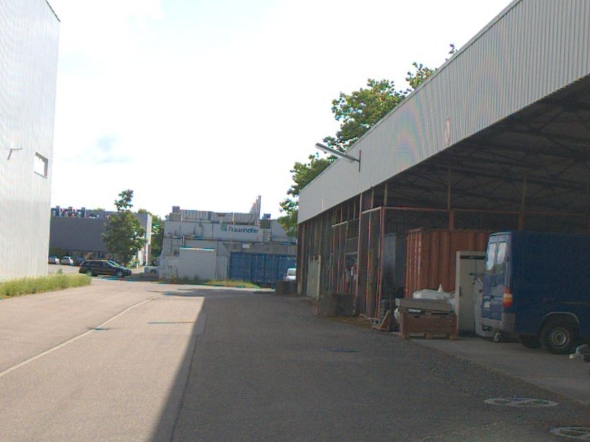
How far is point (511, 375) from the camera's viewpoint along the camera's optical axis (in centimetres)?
1593

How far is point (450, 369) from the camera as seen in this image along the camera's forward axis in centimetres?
1681

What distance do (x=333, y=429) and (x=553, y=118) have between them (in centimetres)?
1537

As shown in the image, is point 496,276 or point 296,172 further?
point 296,172

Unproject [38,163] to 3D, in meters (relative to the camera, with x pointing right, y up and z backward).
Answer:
(-13.84, 2.99, -56.81)

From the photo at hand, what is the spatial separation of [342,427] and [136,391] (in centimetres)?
332

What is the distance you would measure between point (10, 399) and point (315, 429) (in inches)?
146

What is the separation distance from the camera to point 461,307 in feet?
84.7

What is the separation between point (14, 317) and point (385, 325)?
951 centimetres

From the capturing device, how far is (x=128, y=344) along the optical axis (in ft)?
66.3

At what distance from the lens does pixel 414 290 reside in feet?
97.5

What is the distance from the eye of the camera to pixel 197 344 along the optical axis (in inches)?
796

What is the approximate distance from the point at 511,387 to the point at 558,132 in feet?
53.3

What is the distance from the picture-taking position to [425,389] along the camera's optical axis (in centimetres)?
1399

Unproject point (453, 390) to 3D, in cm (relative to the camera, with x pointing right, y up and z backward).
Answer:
(207, -211, -1405)

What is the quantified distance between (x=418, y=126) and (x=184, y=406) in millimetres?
14913

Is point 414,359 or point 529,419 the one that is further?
point 414,359

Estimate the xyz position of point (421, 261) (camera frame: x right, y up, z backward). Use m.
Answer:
(3.35, -1.03, -28.67)

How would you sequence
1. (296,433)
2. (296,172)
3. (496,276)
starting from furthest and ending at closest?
(296,172), (496,276), (296,433)

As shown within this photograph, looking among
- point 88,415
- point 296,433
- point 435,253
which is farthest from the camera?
point 435,253

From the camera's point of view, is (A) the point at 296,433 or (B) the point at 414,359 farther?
(B) the point at 414,359

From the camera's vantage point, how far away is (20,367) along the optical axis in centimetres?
1531

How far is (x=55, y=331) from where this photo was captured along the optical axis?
23.5 m
